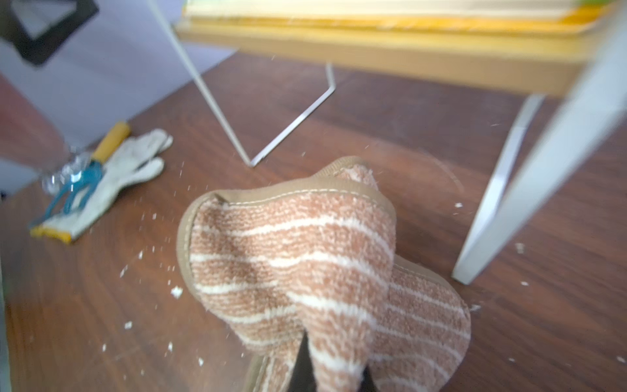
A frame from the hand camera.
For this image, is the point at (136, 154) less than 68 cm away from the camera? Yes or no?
yes
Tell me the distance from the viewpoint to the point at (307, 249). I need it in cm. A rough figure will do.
About 8 cm.
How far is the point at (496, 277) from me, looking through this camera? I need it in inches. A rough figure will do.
The point at (496, 277) sits about 7 in away.
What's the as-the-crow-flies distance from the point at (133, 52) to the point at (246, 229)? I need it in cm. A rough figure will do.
66 cm
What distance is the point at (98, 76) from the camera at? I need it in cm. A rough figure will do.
The camera is 49 cm from the point at (98, 76).
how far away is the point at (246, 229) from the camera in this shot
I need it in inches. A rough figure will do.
That's 4 in.
